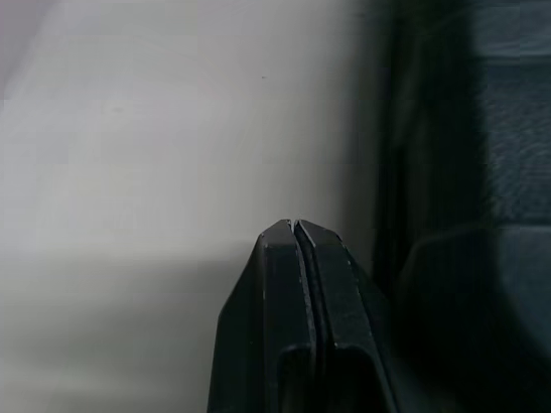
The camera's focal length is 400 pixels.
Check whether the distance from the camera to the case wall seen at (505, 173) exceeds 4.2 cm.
Yes.
